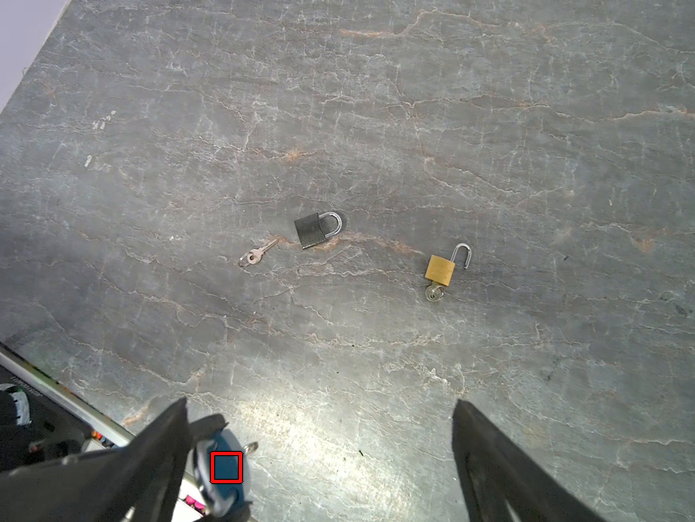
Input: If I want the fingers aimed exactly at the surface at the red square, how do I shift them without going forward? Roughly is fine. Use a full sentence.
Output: To center the surface at the red square on the tool axis, the gripper moves 3 cm to the left and 2 cm down.
